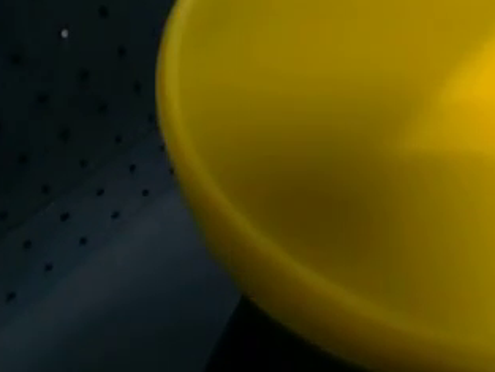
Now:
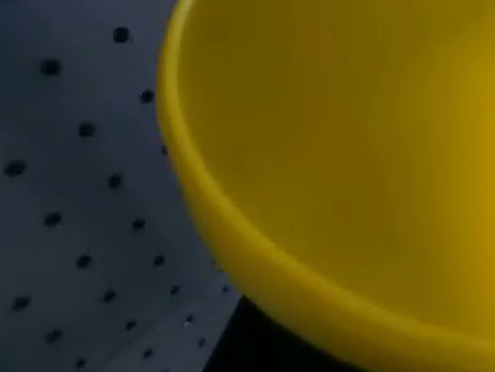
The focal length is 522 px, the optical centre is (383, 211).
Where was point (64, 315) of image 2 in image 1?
[30, 145]
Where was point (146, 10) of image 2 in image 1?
out of view
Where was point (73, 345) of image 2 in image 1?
[39, 172]
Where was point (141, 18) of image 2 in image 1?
out of view
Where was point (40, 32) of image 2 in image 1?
out of view
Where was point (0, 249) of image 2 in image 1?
out of view
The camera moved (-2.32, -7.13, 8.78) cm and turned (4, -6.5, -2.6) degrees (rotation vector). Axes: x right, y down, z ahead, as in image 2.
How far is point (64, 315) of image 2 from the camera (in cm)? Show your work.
Match in image 1: (30, 145)
Lens distortion: small
Corrected for the turn = (30, 145) rotated by (-4, 6.5, 2.6) degrees = (115, 171)
Parallax in y = 171 - 315 = -144 px
Pixels from centre = 171 - 211 = -40 px
Depth = (focal length * move down - pixels from centre * move ahead) / parallax = (522 * (-7.13) - (-40) * 8.78) / (-144) = (-3721.86 - (-351.2)) / (-144) = -3370.66 / (-144) = 23.4 cm
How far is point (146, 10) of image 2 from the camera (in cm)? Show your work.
Match in image 1: out of view, so can't triangulate
Estimated depth ~ 20.3 cm
